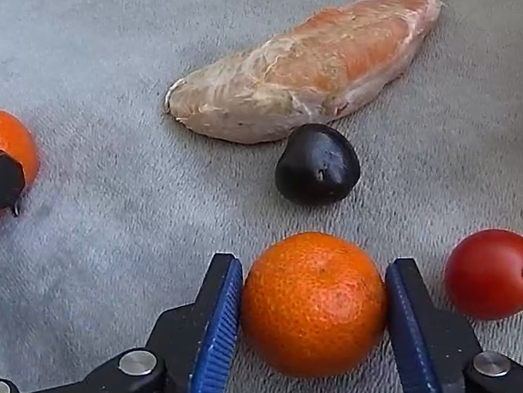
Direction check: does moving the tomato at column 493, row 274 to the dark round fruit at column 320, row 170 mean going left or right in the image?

left

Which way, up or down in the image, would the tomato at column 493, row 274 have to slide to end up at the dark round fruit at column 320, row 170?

up

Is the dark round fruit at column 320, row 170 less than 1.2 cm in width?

nope

